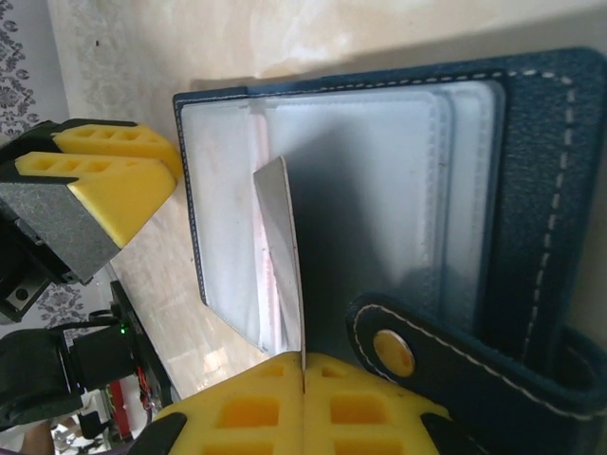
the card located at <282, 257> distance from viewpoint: 104 mm
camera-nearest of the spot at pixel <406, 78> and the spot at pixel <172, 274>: The spot at pixel <406, 78>
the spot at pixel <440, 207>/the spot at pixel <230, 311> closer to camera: The spot at pixel <440, 207>
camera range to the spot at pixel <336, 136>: 92 mm
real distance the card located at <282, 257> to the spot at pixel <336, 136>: 36 mm
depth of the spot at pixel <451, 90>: 66 mm
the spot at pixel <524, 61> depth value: 58 mm
